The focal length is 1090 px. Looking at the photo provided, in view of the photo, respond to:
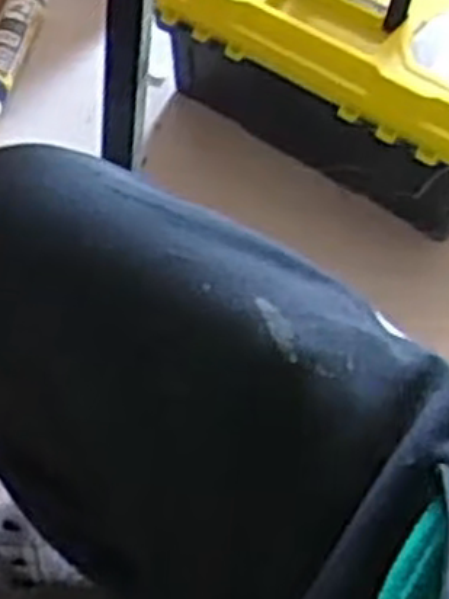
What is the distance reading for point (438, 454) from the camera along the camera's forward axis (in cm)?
55.1

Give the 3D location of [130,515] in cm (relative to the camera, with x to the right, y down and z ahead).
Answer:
(-5.3, 11.8, 62.9)

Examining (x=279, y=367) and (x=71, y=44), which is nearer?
(x=279, y=367)

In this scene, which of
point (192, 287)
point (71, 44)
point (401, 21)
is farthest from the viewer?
point (71, 44)

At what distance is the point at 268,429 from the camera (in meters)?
0.56

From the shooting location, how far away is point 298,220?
1.14 m

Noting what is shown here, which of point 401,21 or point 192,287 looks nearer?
point 192,287

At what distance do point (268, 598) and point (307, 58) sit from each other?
22.33 inches

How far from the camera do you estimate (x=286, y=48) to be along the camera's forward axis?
3.478ft

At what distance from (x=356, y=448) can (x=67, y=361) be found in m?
0.15

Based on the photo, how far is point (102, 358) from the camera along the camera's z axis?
0.55 meters

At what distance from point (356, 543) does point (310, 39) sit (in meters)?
0.63

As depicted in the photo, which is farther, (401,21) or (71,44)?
(71,44)

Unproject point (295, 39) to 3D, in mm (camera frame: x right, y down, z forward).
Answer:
(71, -255, 1055)

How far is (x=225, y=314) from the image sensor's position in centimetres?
54.3

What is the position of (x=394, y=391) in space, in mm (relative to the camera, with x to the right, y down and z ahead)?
(84, 44, 557)

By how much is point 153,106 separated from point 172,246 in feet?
2.46

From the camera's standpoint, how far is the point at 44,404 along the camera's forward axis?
56.3cm

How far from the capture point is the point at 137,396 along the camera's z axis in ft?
1.84

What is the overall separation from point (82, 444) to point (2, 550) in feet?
1.25

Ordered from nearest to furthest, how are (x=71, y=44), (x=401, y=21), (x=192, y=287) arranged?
(x=192, y=287) → (x=401, y=21) → (x=71, y=44)

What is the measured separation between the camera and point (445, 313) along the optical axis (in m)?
1.08

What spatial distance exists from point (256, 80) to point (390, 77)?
156 mm
